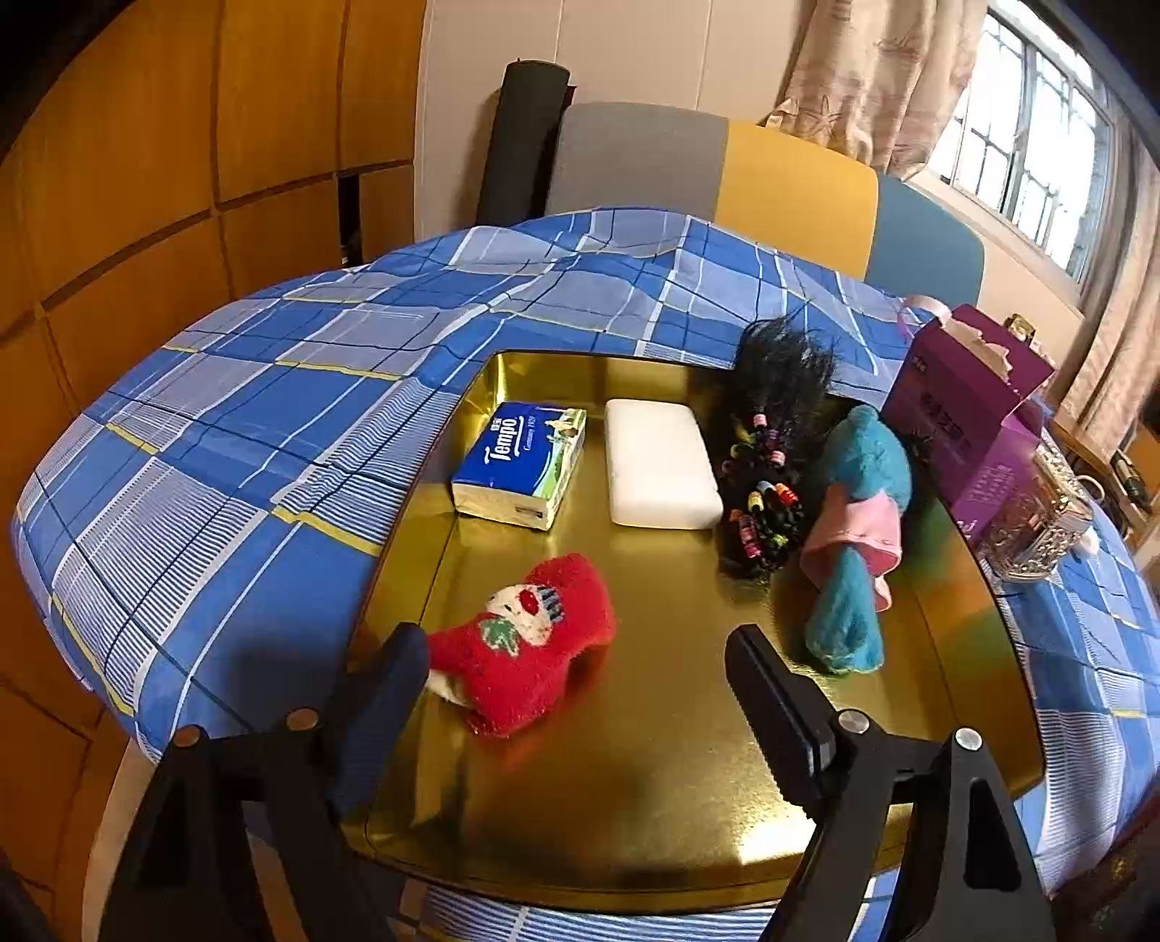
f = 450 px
**Question:** Is the blue Tempo tissue pack located at (519, 464) too wide relative to a 30 mm gripper opening? (Y/N)
**Answer:** Y

**Question:** The spot occupied by the white sponge block located at (657, 464) is where the gold tray located at (653, 798) needs to end up; what move in the camera's left/right, up/down and forward/back directions gets it there? Measure in mm. A rough figure will do. Count left and up and forward as positive.
**Answer:** [-15, 130, 98]

**Question:** In camera-relative terms, what left/right, up/down and forward/back movement carries the gold tray located at (653, 798) to the position of the blue Tempo tissue pack located at (519, 464)? Measure in mm. A rough figure will do. Count left and up and forward as positive.
**Answer:** [57, 128, 83]

